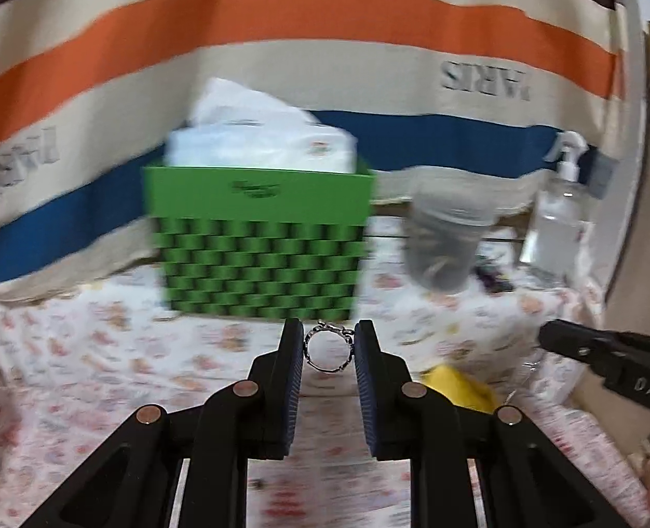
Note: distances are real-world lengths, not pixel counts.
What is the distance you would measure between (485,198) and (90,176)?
42.9 centimetres

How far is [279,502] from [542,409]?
36.5cm

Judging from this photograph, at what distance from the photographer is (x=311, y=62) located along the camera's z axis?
26.9 centimetres

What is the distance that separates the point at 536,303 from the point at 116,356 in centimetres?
51.7

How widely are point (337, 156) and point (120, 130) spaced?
0.19 metres

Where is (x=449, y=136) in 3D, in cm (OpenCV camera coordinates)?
(14.8, -14.9, 33.5)

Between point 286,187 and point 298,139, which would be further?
point 298,139

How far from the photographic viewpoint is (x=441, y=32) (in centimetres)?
26.8

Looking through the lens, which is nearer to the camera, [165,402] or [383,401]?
[383,401]

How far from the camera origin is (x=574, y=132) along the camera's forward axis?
286mm

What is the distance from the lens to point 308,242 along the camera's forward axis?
0.24 metres

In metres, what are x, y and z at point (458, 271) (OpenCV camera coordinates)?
(0.144, 0.009, 0.325)

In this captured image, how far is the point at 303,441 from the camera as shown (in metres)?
0.31

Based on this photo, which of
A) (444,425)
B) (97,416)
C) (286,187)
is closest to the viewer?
(444,425)

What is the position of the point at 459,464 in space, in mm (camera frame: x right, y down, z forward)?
(28, 42, 52)

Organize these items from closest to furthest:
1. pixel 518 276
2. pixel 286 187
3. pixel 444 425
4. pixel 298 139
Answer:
pixel 444 425 < pixel 286 187 < pixel 298 139 < pixel 518 276

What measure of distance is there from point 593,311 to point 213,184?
49.6 cm

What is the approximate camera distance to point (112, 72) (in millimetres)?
184

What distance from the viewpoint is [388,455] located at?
6.7cm

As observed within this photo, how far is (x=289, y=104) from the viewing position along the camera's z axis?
29.6 centimetres

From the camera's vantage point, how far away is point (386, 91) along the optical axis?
29.2 cm

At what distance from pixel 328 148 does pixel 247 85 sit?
12.4 centimetres

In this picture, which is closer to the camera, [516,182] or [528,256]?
[516,182]
